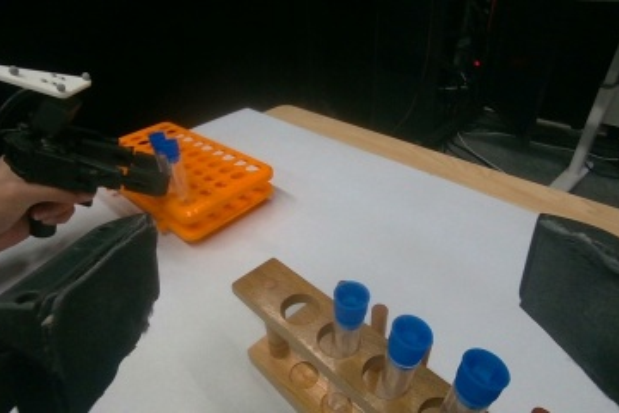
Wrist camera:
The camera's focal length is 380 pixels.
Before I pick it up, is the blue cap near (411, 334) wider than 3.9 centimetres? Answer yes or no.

no

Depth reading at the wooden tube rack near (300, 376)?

about 25.5 centimetres

